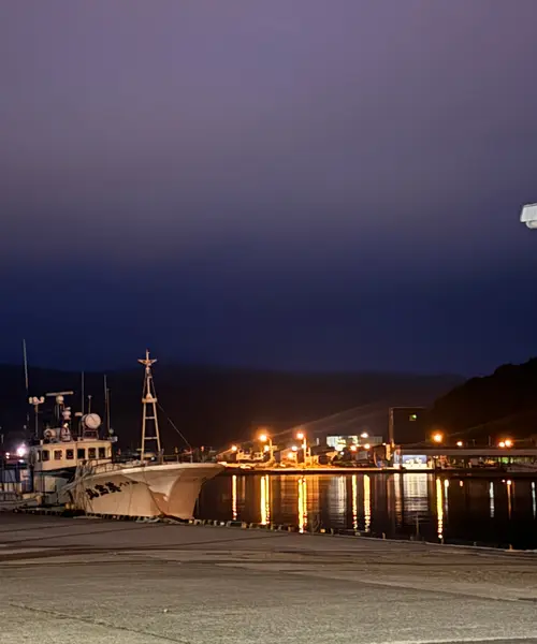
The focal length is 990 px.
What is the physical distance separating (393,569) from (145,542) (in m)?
9.74

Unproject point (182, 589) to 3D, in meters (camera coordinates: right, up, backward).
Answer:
(-1.38, -4.27, -15.83)

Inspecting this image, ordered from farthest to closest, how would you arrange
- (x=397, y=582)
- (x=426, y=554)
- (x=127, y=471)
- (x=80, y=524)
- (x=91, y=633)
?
(x=127, y=471)
(x=80, y=524)
(x=426, y=554)
(x=397, y=582)
(x=91, y=633)

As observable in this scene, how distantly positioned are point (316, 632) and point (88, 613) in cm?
328

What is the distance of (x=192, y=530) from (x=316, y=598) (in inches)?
705

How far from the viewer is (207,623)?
1238 cm

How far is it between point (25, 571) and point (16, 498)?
127 ft

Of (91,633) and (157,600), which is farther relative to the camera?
(157,600)

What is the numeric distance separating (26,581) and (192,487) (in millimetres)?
34906

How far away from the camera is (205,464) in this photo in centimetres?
5178

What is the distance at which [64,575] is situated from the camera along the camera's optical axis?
60.2 ft

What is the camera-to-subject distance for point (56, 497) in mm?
54844

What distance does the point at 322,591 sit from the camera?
15602 mm

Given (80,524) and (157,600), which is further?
(80,524)

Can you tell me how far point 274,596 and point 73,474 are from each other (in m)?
42.4

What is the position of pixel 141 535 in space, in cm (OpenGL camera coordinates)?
(-395, -661, -3083)

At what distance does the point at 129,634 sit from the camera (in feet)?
37.9

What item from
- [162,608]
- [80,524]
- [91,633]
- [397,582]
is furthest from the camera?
[80,524]

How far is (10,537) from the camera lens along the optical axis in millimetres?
31422

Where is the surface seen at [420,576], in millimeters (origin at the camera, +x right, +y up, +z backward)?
(2908, -4881, -19016)

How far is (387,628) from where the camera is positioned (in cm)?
1191

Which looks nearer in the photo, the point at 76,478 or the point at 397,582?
the point at 397,582

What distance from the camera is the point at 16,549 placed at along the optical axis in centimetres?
2677
